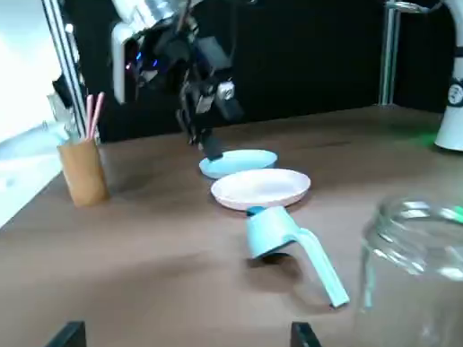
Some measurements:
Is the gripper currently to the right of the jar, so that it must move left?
No
